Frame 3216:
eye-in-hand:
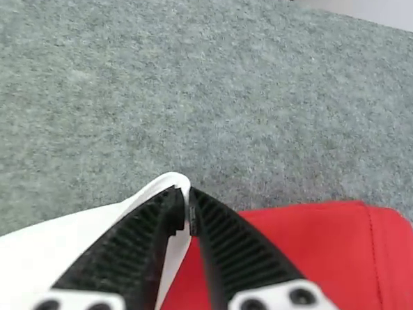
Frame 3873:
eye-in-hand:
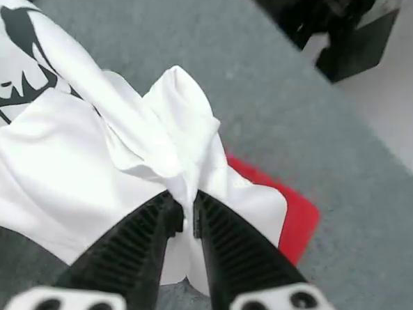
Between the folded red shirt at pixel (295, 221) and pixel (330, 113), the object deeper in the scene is pixel (330, 113).
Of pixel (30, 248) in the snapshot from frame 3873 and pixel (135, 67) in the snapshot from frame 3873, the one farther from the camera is pixel (135, 67) in the snapshot from frame 3873.
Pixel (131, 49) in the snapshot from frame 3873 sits 35.9 centimetres from the camera.
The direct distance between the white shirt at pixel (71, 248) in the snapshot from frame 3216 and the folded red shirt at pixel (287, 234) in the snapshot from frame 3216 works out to 10.8 centimetres.
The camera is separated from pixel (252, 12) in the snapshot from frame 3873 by 43.6 centimetres.
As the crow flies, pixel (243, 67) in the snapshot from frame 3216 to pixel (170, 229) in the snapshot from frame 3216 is 14.7 centimetres.
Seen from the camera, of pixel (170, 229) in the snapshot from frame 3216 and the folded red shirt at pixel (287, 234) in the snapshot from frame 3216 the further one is the folded red shirt at pixel (287, 234) in the snapshot from frame 3216.
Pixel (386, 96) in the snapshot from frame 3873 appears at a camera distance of 83.3 centimetres.
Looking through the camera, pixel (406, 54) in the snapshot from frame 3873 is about 85.9 centimetres away.
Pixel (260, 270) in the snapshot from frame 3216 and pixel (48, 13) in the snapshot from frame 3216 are 20.9 centimetres apart.
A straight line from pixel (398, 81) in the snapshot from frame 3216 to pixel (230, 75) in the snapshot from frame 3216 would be 15.2 centimetres long.
